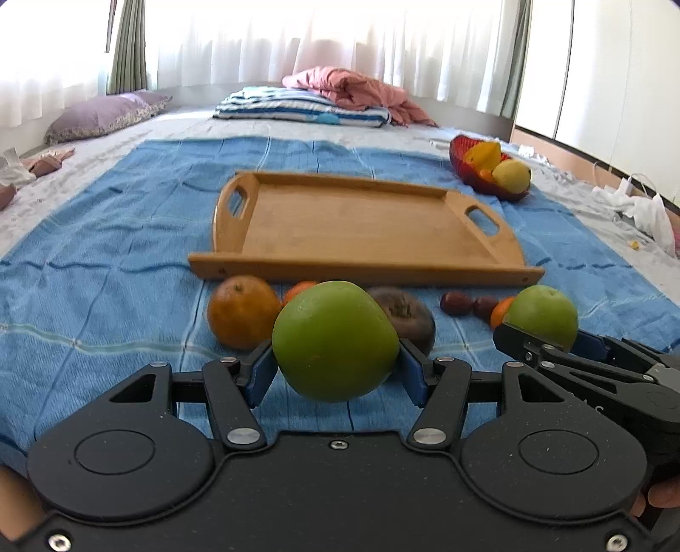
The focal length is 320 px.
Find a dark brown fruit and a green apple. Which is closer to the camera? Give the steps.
Dark brown fruit: at (403, 316), depth ≈ 20.5 cm
Green apple: at (335, 339), depth ≈ 12.3 cm
Comparison: 12.3 < 20.5
Closer: green apple
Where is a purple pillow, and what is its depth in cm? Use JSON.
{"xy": [102, 117], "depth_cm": 89.7}
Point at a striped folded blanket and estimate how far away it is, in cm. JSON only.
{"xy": [297, 108], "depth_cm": 111.1}
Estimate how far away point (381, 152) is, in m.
0.732
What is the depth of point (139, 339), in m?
0.198
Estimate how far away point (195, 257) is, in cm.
25.9
